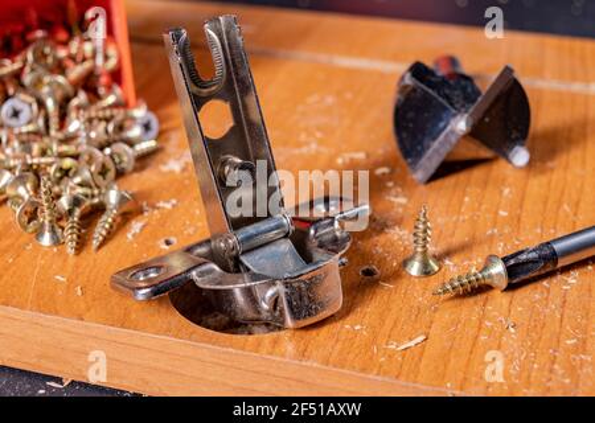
- width of the metal bracket @ (261, 238): 62 millimetres
- est. length of the gold screw @ (477, 278): 17 millimetres
